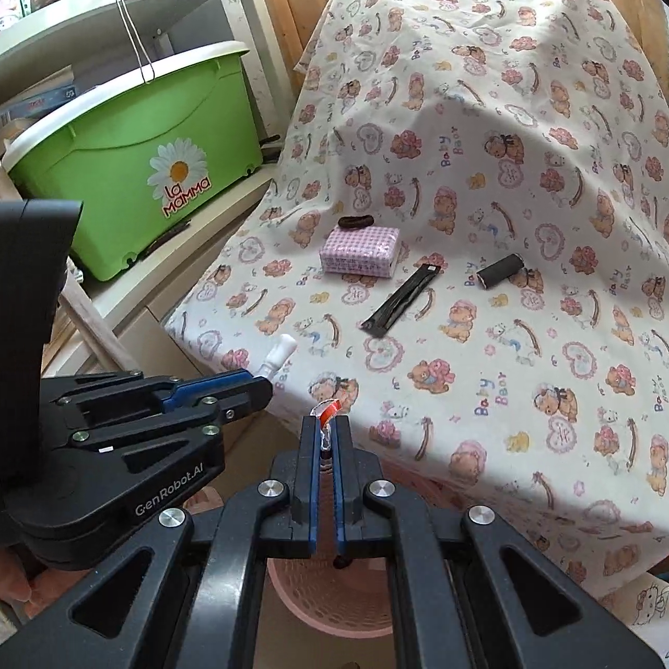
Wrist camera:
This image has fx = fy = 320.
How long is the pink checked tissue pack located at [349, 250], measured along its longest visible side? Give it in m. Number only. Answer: 0.075
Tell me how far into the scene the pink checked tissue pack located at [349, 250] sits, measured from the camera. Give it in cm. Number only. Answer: 30.2
